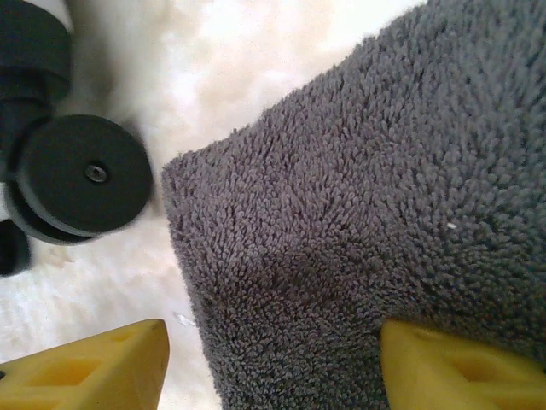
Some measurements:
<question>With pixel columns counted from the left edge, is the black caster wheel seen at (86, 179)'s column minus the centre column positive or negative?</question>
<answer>negative</answer>
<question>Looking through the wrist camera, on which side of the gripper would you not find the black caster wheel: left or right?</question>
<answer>right</answer>
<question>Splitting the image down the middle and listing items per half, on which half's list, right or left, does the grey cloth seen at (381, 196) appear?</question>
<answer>right</answer>
